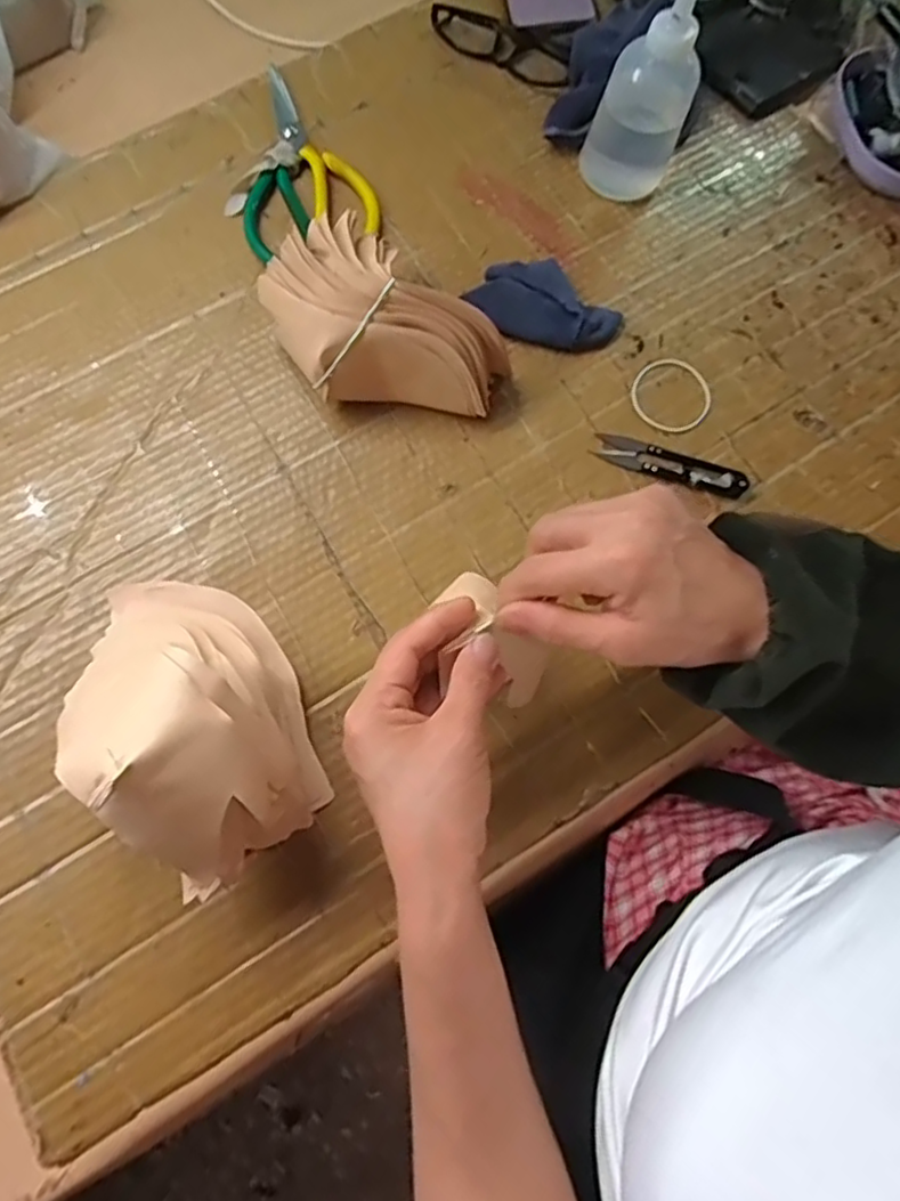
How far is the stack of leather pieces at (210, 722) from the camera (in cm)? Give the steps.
Edge pixels: (110, 595), (329, 804)
Real size ≈ 16.1 cm
Apparent size = √((329 - 110)² + (804 - 595)²) = 303 px
Focal length ≈ 700 px
Depth = focal length · real size / apparent size = 700 · 16.1 / 303 = 37.2 cm
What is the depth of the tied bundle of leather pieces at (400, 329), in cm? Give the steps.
Edge pixels: (276, 253), (485, 417)
Real size ≈ 17.6 cm
Apparent size = √((485 - 276)² + (417 - 253)²) = 266 px
Depth = focal length · real size / apparent size = 700 · 17.6 / 266 = 46.3 cm
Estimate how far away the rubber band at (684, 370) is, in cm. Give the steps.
Edge pixels: (629, 397), (712, 397)
Real size ≈ 5.9 cm
Apparent size = 712 - 629 = 83 px
Depth = focal length · real size / apparent size = 700 · 5.9 / 83 = 49.8 cm
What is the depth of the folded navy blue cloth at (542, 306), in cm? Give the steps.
Edge pixels: (493, 265), (596, 350)
Real size ≈ 9.8 cm
Apparent size = √((596 - 493)² + (350 - 265)²) = 134 px
Depth = focal length · real size / apparent size = 700 · 9.8 / 134 = 51.2 cm
